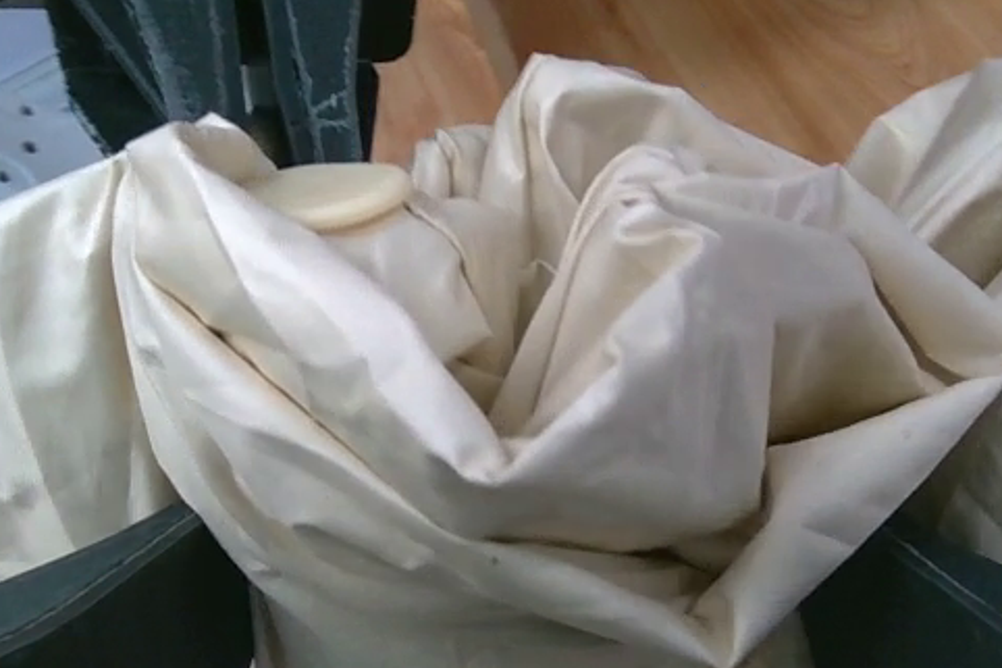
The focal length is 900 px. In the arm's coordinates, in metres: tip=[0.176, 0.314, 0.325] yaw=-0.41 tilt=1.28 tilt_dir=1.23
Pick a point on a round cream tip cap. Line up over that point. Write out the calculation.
Round cream tip cap: pixel (346, 194)
Where the gripper would land: (506, 489)
Error right in the picture ≈ -0.003 m
Error up in the picture ≈ 0.016 m
Picture right, in the arm's axes = (cos(yaw), sin(yaw)) = (cos(-0.41), sin(-0.41)) = (0.917, -0.399)
Picture up, in the arm's axes = (-sin(yaw), cos(yaw)) = (0.399, 0.917)
Move = error right · picture right + error up · picture up = -0.003 · (0.917, -0.399) + 0.016 · (0.399, 0.917) = (0.004, 0.016) m
New position = tip + move = (0.176, 0.314) + (0.004, 0.016) = (0.180, 0.330) m
Distance to move = √(0.004² + 0.016²) = 0.016 m
Lined up before the move (within 0.02 m)? 0.016 < 0.02, so yes
